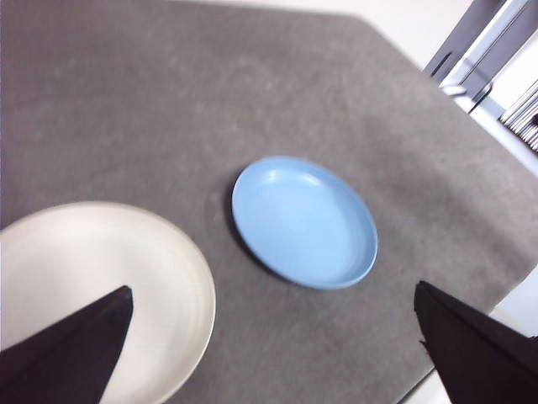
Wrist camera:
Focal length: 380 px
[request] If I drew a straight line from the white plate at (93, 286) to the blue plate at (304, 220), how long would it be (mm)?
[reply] 262 millimetres.
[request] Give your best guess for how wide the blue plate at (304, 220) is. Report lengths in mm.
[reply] 200 millimetres.
